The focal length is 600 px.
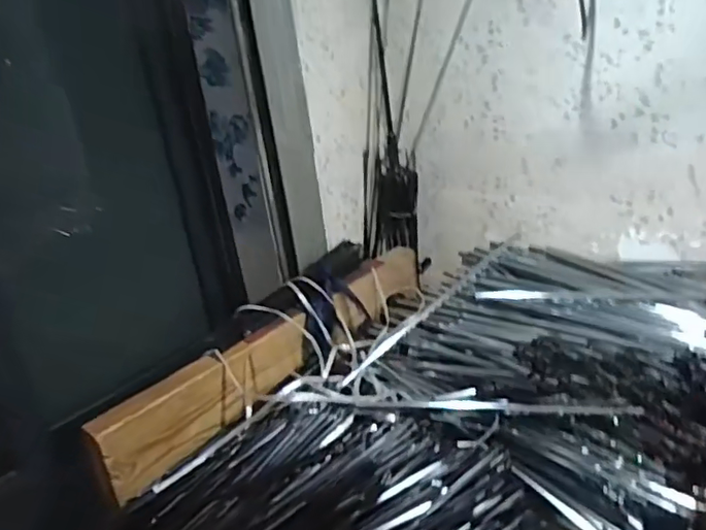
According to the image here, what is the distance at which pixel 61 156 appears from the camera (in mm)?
1445

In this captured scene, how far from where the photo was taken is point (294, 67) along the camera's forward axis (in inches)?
32.86

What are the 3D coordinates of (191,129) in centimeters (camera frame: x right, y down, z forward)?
(-28.1, -23.5, 103.6)

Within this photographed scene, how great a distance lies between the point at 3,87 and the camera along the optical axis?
1.29m

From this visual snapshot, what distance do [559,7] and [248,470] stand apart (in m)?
0.69

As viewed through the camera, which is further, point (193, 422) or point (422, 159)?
point (422, 159)

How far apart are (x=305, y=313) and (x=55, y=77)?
998 millimetres

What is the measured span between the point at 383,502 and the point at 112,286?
118.8 cm

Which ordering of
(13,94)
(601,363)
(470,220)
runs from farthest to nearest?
1. (13,94)
2. (470,220)
3. (601,363)

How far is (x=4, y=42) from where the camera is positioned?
1.27 meters

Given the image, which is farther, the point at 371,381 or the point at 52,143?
the point at 52,143

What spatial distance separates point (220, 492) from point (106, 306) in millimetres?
1037

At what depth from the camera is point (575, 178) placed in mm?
859

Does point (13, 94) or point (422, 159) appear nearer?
point (422, 159)

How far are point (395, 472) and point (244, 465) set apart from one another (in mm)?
177

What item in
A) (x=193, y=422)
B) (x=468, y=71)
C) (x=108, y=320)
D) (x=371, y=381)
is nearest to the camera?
(x=193, y=422)

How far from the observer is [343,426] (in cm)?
67.7

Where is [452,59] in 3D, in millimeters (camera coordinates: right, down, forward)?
(151, -310, 899)

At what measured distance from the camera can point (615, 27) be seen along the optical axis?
0.75m

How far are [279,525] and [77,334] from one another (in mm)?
1065

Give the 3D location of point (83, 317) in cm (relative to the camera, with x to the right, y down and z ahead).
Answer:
(-66.1, 12.8, 146.4)

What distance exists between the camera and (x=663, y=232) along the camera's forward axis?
80.9 cm

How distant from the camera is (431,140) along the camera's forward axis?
986 mm
